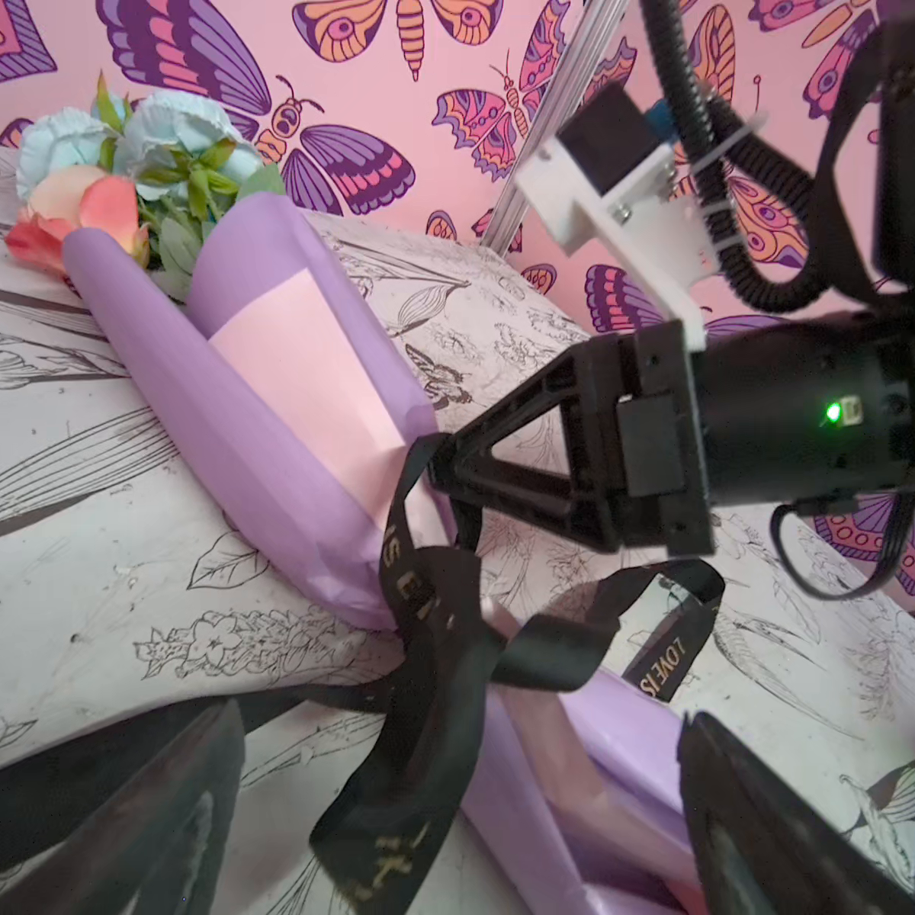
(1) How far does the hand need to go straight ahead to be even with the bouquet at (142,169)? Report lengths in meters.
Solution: 0.299
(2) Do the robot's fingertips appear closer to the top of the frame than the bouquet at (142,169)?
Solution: no
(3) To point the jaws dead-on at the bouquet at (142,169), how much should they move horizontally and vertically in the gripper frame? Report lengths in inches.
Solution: left: 7.5, up: 3.5
